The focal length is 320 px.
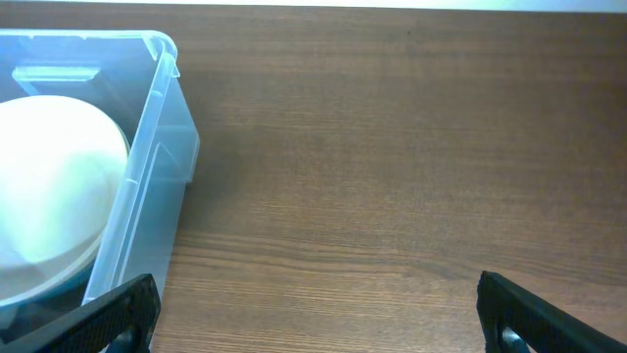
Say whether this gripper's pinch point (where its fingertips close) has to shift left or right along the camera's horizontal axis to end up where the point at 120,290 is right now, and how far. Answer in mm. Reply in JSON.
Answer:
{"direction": "left", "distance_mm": 49}

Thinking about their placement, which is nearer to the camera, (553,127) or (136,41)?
(136,41)

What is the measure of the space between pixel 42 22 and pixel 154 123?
451 millimetres

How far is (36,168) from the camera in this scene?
34.8 cm

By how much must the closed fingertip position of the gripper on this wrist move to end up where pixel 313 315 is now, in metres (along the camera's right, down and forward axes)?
(0.003, 0.101, 0.214)

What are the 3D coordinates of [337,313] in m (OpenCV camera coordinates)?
(0.026, 0.134, 0.310)

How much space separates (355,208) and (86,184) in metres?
0.294

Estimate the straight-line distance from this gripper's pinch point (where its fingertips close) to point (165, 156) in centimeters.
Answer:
24.2

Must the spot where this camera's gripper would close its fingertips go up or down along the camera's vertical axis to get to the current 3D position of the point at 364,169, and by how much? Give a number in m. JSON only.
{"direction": "up", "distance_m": 0.043}

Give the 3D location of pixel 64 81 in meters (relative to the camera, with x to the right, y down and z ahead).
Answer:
(-0.256, -0.097, 0.327)

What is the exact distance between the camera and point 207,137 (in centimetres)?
40.5

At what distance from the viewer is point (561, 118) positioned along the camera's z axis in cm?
41.2

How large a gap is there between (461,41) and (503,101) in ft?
0.393

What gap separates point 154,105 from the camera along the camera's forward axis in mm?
260

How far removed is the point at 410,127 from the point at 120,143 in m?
0.332

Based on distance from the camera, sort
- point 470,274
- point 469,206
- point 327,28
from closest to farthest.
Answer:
1. point 470,274
2. point 469,206
3. point 327,28

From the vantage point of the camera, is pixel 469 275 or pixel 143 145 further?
pixel 469 275

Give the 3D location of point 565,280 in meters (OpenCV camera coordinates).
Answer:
(0.260, 0.107, 0.320)

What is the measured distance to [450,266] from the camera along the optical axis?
328mm

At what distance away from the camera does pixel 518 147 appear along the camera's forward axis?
0.392m

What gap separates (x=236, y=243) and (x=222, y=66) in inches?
10.45

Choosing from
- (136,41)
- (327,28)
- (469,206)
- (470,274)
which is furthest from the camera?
(327,28)

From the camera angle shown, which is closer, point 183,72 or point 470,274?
point 470,274

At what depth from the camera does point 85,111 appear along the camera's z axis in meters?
0.323

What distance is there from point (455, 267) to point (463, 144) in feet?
0.510

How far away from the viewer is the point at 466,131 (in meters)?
0.404

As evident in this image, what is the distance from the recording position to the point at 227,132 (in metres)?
0.408
